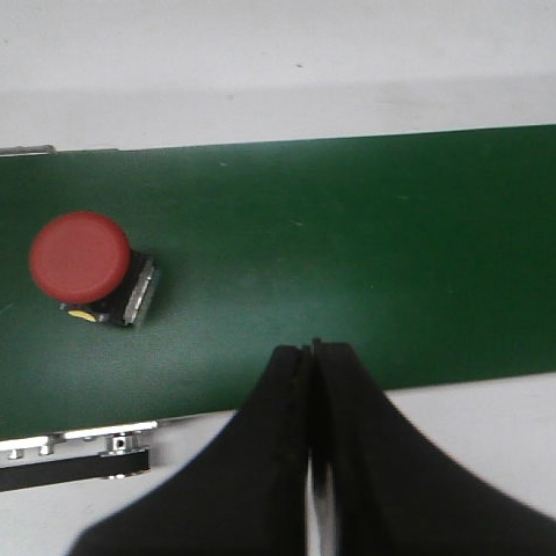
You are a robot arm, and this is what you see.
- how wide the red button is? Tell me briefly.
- roughly 4.1 centimeters
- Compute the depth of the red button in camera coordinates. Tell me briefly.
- The depth is 24.7 centimeters.
